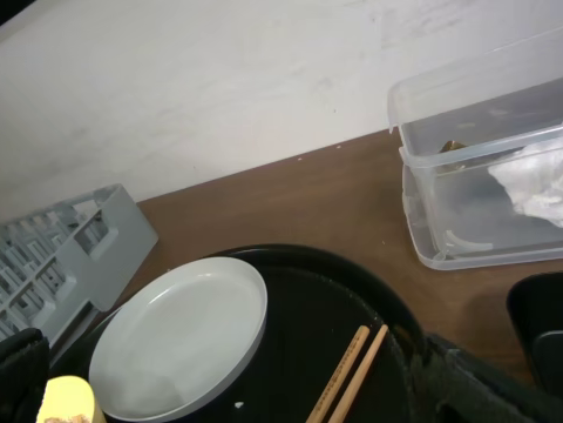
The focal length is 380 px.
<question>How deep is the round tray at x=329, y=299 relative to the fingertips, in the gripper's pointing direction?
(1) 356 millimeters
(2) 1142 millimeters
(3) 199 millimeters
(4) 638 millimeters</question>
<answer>(3)</answer>
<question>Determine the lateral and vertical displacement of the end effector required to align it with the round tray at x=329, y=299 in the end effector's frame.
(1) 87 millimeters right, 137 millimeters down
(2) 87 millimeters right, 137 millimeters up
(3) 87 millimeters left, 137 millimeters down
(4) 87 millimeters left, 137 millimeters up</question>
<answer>(1)</answer>
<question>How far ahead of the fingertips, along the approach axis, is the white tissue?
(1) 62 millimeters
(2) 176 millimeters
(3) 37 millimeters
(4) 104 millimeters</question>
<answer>(2)</answer>
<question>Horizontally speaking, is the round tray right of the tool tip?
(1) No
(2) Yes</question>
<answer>(2)</answer>
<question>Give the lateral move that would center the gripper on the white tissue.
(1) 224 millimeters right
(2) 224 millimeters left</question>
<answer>(1)</answer>
